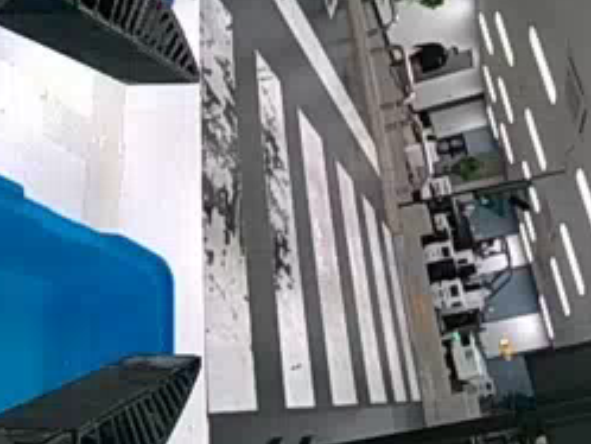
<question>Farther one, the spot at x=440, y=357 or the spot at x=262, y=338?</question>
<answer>The spot at x=440, y=357</answer>
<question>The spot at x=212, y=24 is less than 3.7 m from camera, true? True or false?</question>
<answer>True</answer>
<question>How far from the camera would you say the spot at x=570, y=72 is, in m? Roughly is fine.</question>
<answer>About 5.8 m</answer>
